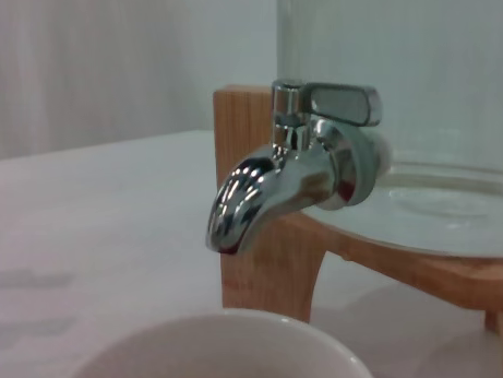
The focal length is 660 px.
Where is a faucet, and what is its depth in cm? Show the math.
Location: (319, 161)
Edge pixels: (257, 150), (359, 203)
Span in pixels = sqrt((359 - 257)^2 + (203 - 150)^2) = 115 px
Physical span: about 4.2 cm
Distance = focal length * physical span / span in pixels = 660 * 4.2 / 115 = 24.1 cm
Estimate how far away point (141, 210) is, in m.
0.572
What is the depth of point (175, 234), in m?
0.523
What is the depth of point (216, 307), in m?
0.413
